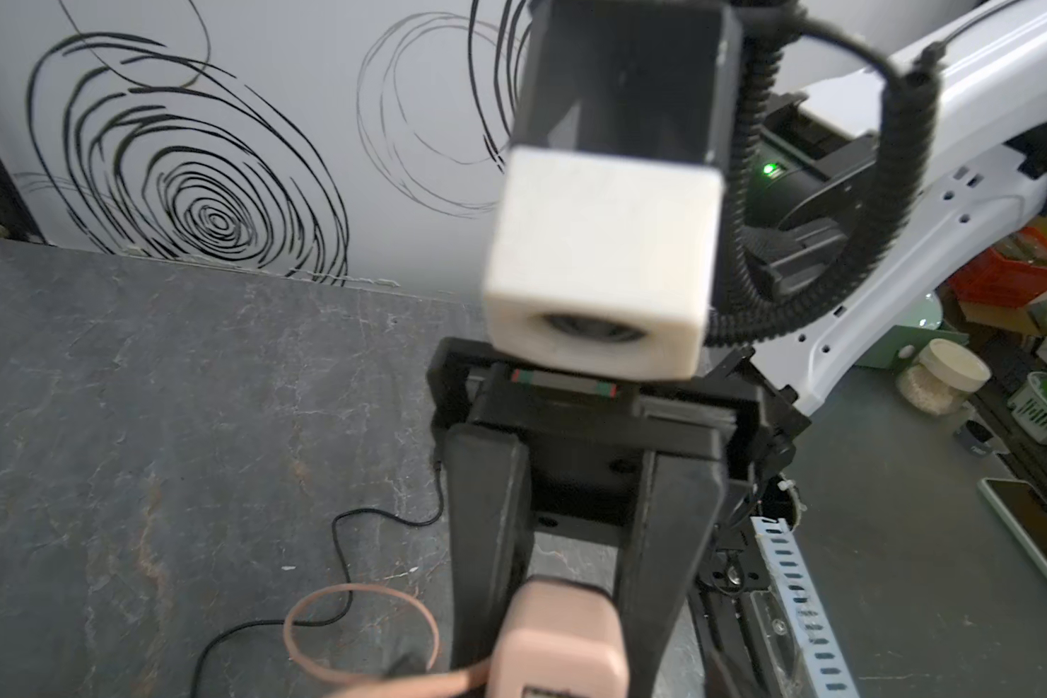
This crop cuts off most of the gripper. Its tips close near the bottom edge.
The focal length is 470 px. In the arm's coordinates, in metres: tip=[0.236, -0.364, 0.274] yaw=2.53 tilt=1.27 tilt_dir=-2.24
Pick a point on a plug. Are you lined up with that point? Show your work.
Plug: at (555, 692)
Where the gripper would land if lowered straight down: (563, 678)
Gap right in the image: about -0.003 m
Gap up in the image: about -0.005 m
Image right, in the arm's axes = (cos(yaw), sin(yaw)) = (cos(2.53), sin(2.53)) = (-0.819, 0.574)
Image up, in the arm's axes = (-sin(yaw), cos(yaw)) = (-0.574, -0.819)
Move = gap right * image right + gap up * image up = -0.003 * (-0.819, 0.574) + (-0.005) * (-0.574, -0.819) = (0.005, 0.002) m
Target = tip + move = (0.236, -0.364) + (0.005, 0.002) = (0.241, -0.362) m
Length of the move = sqrt(0.005^2 + 0.002^2) = 0.005 m
Lined up (within 0.02 m)? 0.005 < 0.02, so yes
